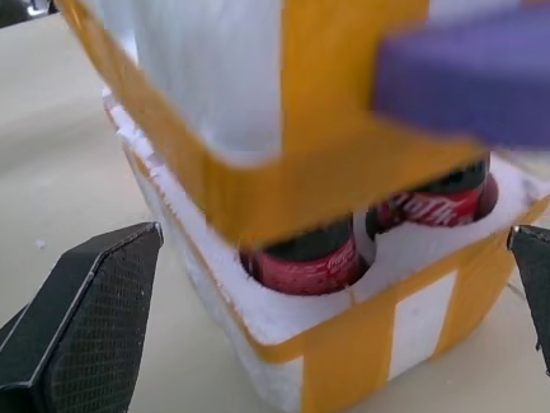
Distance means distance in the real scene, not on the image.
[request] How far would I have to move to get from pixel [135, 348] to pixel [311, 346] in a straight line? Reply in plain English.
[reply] It's about 13.7cm.
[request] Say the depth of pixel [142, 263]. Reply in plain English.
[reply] Maybe 9.2cm.
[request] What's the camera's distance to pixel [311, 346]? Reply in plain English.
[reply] 21.1cm or so.
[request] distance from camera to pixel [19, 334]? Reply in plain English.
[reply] Pixel [19, 334] sits about 6.3cm away.
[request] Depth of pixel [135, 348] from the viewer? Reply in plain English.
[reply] Depth: 8.4cm.
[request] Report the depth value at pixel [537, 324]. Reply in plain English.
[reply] About 9.5cm.
